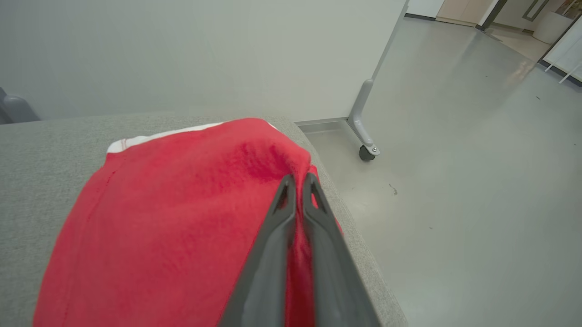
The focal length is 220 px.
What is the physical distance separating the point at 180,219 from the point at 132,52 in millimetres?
524

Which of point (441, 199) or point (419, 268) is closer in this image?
point (419, 268)

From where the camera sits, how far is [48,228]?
7.05 inches

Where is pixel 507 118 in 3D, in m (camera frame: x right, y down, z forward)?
(1.227, -0.248, 1.227)

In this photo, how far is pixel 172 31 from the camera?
18.89 inches

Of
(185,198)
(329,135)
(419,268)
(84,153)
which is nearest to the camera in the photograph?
(185,198)

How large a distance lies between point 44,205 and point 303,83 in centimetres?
63.4

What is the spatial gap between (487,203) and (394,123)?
47.2 cm

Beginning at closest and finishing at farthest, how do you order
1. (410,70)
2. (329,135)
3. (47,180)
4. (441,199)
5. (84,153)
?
(47,180)
(84,153)
(441,199)
(329,135)
(410,70)

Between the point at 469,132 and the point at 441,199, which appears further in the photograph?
the point at 469,132

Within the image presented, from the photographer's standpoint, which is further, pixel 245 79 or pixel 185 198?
pixel 245 79

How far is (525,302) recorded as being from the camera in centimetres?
56.0

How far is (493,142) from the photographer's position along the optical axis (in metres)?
1.06

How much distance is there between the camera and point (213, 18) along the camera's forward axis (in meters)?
0.49

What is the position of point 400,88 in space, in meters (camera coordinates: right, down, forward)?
(0.599, -0.404, 1.223)

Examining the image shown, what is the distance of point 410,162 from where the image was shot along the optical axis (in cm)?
88.9

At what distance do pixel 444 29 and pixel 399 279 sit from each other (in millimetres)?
2795

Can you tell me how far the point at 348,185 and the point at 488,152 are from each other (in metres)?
0.78

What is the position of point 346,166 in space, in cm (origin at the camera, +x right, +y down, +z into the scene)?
(19.8, 1.6, 79.9)

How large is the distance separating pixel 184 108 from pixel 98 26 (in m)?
0.25

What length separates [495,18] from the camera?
105.04 inches

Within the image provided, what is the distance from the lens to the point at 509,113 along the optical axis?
126.8 cm

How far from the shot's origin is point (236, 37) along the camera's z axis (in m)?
0.53
